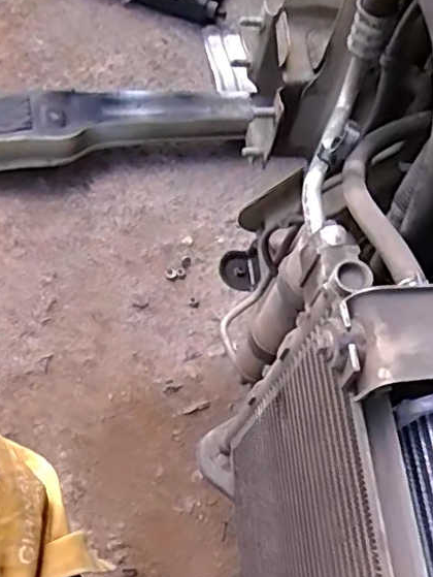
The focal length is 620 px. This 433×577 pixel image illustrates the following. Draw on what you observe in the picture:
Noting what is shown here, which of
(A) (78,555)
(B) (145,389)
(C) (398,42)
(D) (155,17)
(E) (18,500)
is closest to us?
(E) (18,500)

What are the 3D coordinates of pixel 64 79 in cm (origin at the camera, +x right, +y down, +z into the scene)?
(-31.1, -41.3, 125.4)

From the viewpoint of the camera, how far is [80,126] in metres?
1.074

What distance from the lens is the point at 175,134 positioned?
44.97 inches

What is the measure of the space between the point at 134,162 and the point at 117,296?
28.3 centimetres

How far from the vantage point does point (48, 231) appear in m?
1.027

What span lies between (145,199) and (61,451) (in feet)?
1.534

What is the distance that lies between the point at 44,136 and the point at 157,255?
27.5 cm

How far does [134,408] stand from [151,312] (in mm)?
164

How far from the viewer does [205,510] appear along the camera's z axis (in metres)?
0.851

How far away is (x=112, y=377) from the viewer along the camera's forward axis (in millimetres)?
926

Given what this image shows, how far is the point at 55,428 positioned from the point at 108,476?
105 millimetres

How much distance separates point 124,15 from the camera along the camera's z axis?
1341 mm

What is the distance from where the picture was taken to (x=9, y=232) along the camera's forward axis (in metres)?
1.021

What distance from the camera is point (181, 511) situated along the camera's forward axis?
84.1 cm

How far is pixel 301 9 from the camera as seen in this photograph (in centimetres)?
51.3

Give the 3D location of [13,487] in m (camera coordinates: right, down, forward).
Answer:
(-0.095, 0.093, 0.276)

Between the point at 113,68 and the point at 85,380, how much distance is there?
0.671 m

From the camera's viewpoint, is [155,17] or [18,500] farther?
[155,17]

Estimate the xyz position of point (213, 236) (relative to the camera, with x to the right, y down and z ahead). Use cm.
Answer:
(-1.0, -8.5, 108.9)

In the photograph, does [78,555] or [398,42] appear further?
[398,42]

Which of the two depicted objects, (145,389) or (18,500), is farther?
(145,389)

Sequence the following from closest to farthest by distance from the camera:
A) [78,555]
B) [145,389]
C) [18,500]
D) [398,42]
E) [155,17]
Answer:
[18,500]
[78,555]
[398,42]
[145,389]
[155,17]
